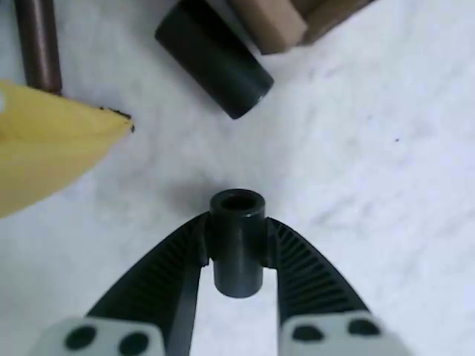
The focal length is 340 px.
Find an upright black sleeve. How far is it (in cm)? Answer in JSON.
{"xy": [237, 259], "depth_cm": 11.0}
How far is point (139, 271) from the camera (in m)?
0.096
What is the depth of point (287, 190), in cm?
12.6
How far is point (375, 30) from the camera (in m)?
0.110
